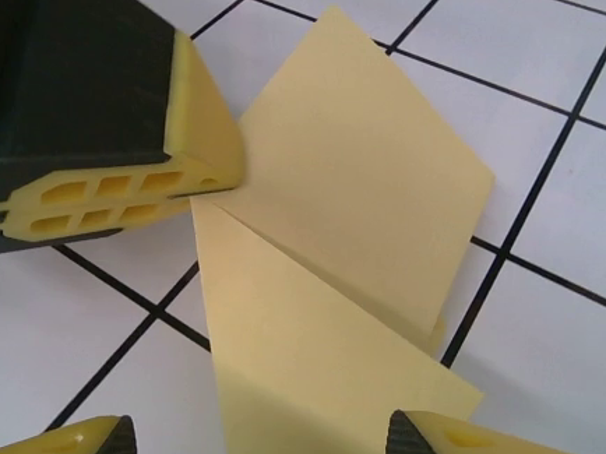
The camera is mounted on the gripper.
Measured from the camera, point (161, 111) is 12.1 cm away.
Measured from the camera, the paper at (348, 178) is 18.2 cm away.
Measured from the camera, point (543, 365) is 20.4 cm away.
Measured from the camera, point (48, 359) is 19.2 cm away.
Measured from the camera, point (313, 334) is 14.4 cm away.
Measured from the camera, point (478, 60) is 31.2 cm away.
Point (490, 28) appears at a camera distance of 33.0 cm.
